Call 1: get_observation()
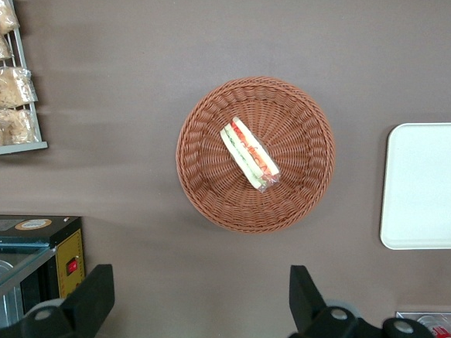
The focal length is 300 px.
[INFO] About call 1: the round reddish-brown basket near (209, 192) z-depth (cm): 60.5
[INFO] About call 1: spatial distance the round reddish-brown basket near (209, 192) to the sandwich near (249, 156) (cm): 13.7
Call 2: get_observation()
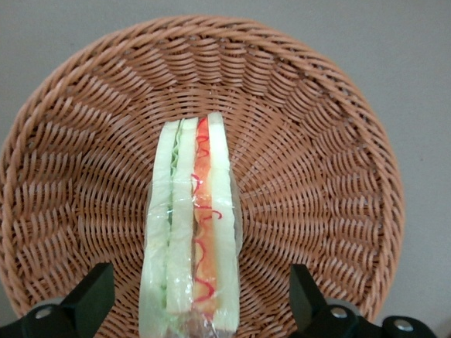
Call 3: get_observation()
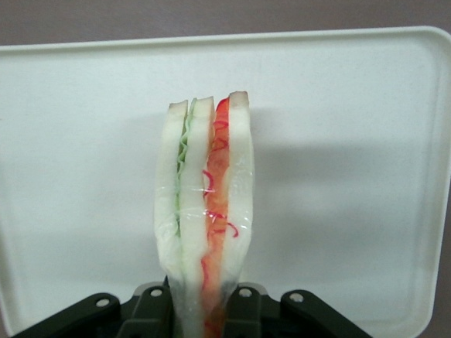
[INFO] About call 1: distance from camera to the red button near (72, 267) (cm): 59.1
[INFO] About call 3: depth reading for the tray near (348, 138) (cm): 23.6
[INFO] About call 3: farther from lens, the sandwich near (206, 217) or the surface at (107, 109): surface at (107, 109)
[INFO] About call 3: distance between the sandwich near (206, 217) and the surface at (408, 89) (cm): 19.8
